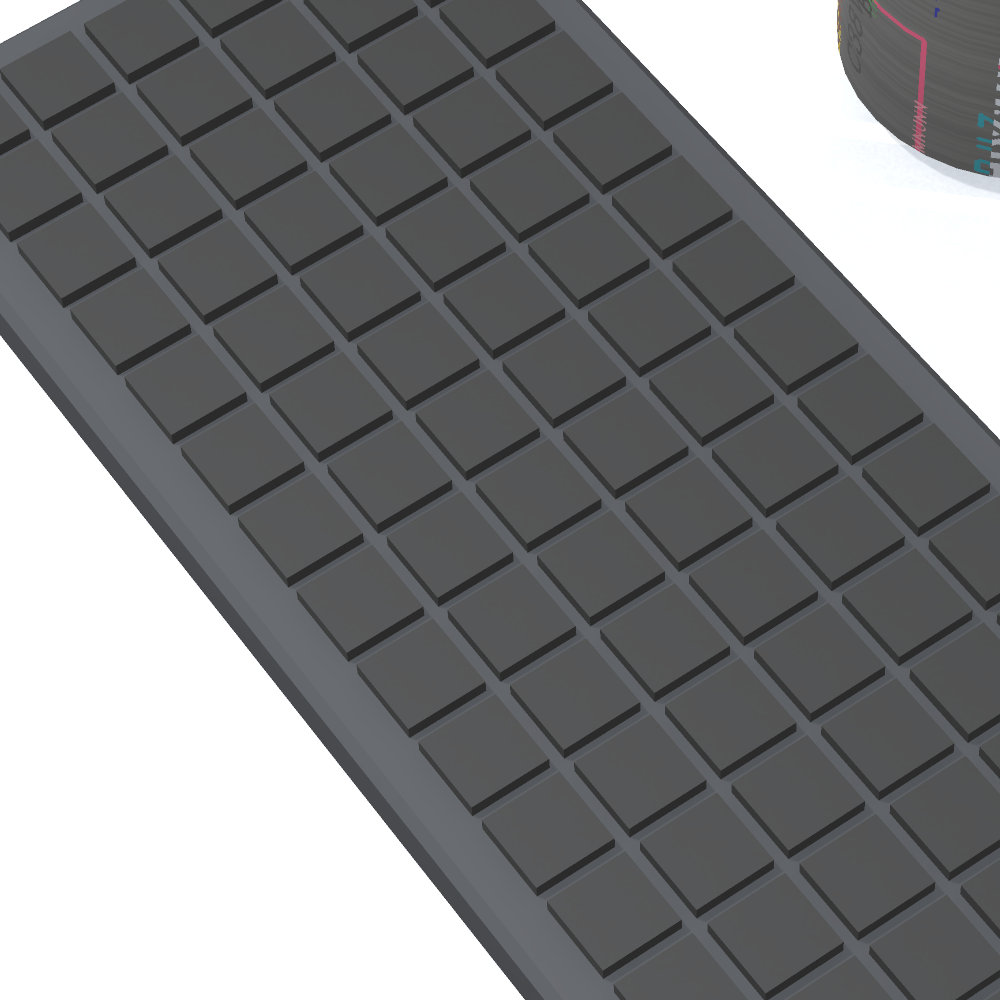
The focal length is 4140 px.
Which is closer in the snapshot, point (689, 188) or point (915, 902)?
point (915, 902)

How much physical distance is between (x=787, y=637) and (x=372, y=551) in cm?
7.5

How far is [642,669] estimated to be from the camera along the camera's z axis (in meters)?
0.709

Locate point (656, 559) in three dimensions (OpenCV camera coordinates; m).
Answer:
(0.027, 0.010, 0.725)

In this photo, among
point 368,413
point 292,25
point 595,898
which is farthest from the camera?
point 292,25

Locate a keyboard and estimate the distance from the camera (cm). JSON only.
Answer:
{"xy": [533, 479], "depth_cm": 73.2}

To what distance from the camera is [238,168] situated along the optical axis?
775mm

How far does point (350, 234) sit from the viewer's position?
0.766 m

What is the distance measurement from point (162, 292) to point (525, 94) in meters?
0.080

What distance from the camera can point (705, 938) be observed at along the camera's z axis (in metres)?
0.683

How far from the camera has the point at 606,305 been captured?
0.753 m

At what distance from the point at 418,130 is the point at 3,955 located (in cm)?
18.1

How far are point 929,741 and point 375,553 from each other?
0.338ft

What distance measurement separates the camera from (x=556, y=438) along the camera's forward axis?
0.741m

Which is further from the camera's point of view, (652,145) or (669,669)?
(652,145)

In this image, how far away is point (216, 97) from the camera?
0.785m

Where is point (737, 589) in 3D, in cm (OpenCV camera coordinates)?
(4.1, 1.6, 71.8)

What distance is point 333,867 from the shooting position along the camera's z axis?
0.710 metres
